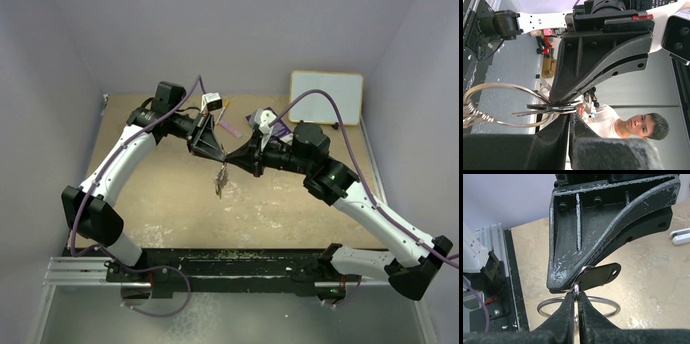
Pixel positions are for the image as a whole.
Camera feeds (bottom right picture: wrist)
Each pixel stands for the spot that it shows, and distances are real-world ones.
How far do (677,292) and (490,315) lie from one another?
20.91 inches

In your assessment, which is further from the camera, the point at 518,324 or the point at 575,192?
the point at 518,324

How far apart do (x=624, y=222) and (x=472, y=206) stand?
0.678 m

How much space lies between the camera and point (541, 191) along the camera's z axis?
706 millimetres

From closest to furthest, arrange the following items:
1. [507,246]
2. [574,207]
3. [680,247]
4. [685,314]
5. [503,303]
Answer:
[574,207] < [685,314] < [503,303] < [680,247] < [507,246]

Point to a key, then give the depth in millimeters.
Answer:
[603,275], 156 millimeters

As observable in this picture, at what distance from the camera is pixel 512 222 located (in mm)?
770

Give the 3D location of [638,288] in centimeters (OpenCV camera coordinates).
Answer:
(17.7, 8.7, 52.5)

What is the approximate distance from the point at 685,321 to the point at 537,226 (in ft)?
1.902

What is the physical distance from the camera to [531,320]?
50.5 centimetres

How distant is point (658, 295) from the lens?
50.6 centimetres

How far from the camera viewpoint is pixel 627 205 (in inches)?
5.69

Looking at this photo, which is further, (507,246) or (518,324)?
(507,246)

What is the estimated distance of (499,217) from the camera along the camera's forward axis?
0.732 m

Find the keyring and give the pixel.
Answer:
(610,304)

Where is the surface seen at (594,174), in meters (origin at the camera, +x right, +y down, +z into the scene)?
(0.015, -0.069, 0.157)

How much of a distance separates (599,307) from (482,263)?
0.320 m

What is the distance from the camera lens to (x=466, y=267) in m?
0.424

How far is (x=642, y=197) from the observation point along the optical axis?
13.6 cm
